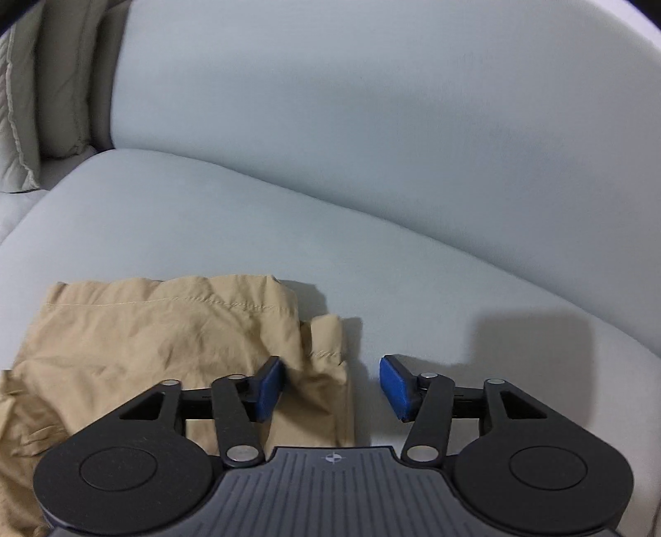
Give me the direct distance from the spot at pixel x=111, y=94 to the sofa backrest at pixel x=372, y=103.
0.432 m.
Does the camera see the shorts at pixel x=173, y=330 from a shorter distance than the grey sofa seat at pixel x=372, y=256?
Yes.
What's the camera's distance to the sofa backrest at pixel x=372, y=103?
0.225 m.
